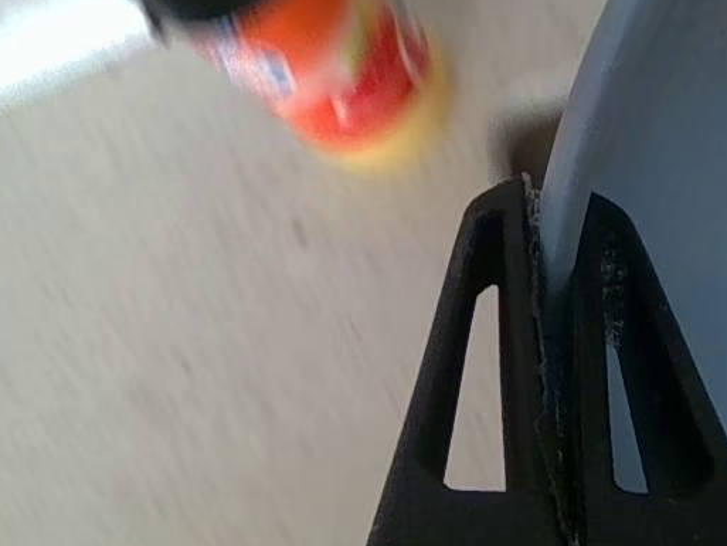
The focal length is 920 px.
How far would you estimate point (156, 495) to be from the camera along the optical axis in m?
0.326

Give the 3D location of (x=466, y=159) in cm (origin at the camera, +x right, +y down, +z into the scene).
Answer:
(3.7, -4.0, 31.9)

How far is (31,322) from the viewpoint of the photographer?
1.268ft

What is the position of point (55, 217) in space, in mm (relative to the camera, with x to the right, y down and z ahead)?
(-129, -24, 405)

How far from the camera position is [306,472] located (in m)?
0.303

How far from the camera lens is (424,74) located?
1.042ft

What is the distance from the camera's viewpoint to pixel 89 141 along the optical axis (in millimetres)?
416

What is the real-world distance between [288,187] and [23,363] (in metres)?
0.130

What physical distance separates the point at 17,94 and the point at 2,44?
3.0cm

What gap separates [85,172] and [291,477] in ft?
0.585

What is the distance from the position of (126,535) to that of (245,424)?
0.184 ft

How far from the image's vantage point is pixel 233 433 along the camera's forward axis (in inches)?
12.66

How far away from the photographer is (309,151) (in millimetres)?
357

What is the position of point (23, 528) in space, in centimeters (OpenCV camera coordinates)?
(-12.2, 9.3, 34.8)

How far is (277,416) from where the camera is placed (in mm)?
316

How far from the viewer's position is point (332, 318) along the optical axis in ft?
1.052
